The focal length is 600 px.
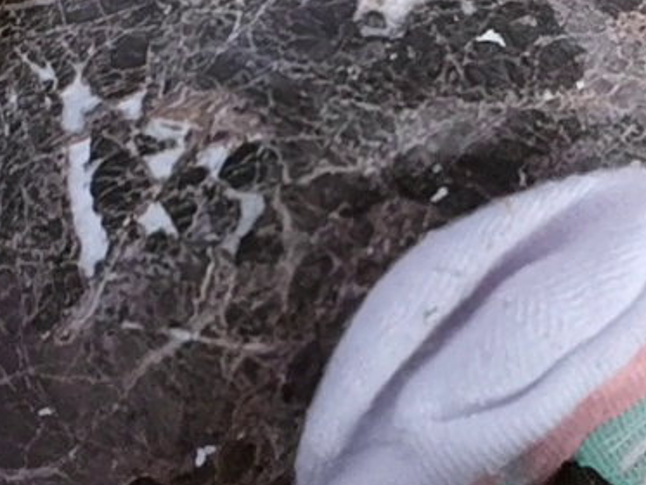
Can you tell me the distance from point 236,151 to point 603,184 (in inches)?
2.58

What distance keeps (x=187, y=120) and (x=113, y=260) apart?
3.0 cm

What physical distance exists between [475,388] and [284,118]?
0.060 m

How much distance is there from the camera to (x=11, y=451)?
0.102 meters

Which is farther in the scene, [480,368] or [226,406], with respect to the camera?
[226,406]

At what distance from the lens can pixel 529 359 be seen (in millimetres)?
81

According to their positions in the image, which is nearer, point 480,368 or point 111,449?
point 480,368

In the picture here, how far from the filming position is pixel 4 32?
0.111 metres

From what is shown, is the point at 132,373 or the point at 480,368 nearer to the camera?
the point at 480,368

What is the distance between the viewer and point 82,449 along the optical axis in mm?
103

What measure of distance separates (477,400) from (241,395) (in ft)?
0.143

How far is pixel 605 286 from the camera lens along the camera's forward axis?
8.1 centimetres

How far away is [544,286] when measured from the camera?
8.4 cm

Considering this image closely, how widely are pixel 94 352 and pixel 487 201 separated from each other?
0.079 metres

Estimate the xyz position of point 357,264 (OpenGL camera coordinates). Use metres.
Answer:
(0.006, -0.004, -0.108)

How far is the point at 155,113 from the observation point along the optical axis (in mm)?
110

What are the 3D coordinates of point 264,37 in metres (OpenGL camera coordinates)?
(-0.012, 0.040, -0.112)

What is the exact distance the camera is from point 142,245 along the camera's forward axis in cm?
10.7

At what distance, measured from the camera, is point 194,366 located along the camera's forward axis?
105 millimetres

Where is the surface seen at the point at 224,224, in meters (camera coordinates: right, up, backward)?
(-0.018, 0.003, -0.108)

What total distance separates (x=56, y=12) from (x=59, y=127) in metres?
0.026
